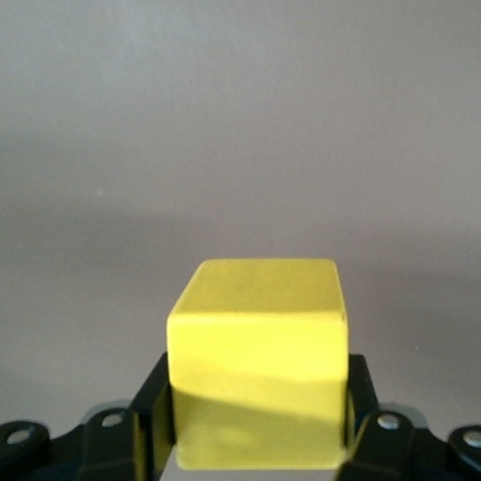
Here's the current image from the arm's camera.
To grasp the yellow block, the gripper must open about 48 mm.
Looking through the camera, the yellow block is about 128 mm away.
